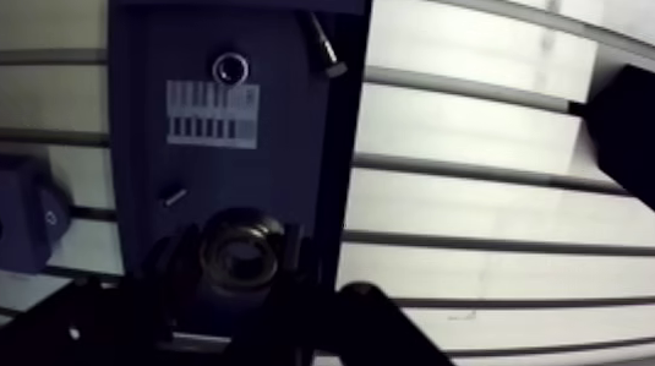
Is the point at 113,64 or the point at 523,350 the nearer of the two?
the point at 113,64

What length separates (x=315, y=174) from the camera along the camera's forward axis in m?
0.263

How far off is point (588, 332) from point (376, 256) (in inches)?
8.39

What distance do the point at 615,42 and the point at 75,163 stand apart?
0.348m

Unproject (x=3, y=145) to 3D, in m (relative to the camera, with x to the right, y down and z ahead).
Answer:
(-0.210, -0.026, 0.251)

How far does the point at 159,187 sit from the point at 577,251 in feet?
0.953

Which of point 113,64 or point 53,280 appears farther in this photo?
point 53,280

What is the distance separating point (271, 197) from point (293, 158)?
0.027 m

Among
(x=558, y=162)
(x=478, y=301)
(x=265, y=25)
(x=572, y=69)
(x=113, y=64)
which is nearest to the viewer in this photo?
(x=113, y=64)

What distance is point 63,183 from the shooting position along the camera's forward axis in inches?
10.37

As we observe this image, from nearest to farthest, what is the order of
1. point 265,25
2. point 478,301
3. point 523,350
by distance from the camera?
point 265,25 → point 478,301 → point 523,350

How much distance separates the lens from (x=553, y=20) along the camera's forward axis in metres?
0.246

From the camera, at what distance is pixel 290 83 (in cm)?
24.1

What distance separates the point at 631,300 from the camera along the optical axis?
13.28 inches

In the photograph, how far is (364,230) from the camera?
0.960ft

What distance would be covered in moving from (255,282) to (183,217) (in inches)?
4.37

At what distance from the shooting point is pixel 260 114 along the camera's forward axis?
24.7cm

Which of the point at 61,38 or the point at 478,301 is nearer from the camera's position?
the point at 61,38

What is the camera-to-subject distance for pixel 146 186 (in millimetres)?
258

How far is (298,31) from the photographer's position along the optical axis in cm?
23.0

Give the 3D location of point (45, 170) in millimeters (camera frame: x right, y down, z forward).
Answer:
(-179, -9, 259)

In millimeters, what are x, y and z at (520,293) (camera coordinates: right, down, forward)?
(142, 80, 317)

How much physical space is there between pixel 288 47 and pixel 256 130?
0.158 feet
